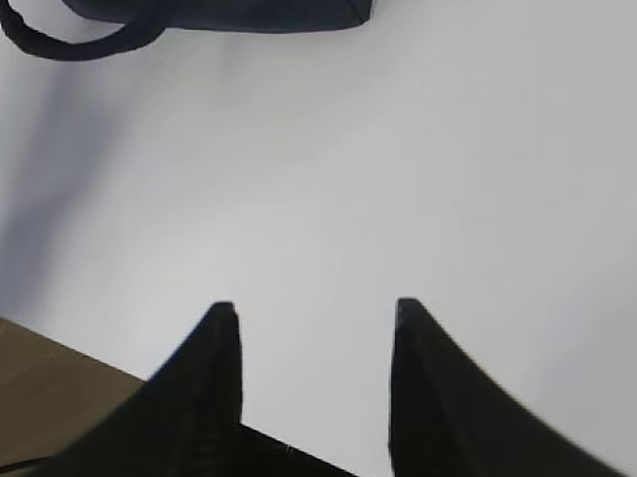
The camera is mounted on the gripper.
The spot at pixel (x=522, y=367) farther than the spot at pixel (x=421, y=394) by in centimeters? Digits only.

30.4

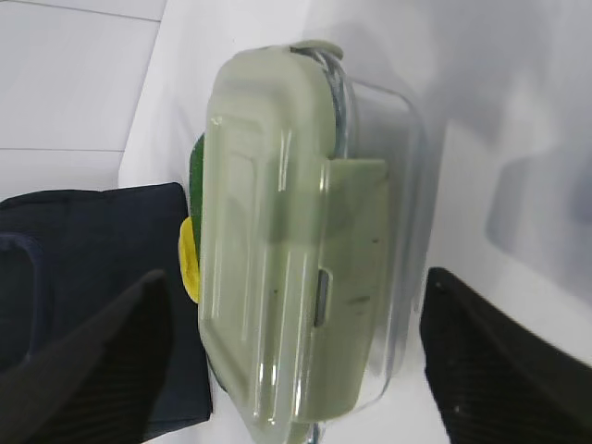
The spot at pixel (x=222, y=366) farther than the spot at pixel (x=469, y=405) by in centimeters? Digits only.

10.0

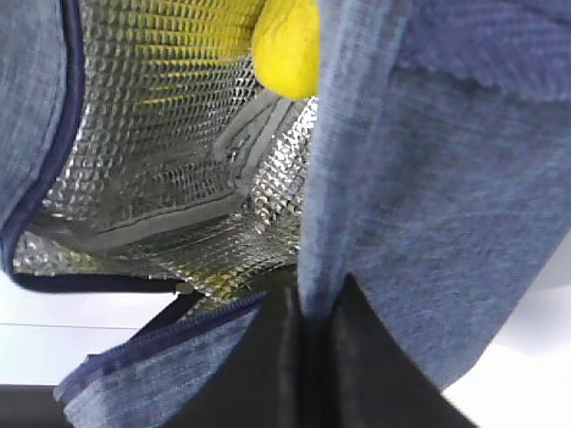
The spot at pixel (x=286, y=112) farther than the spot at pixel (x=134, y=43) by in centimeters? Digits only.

9.3

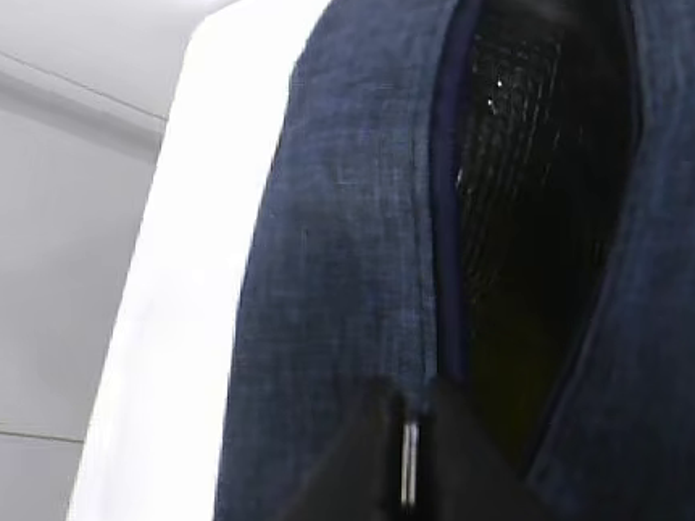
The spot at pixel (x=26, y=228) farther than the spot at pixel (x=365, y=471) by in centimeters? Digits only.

77.4

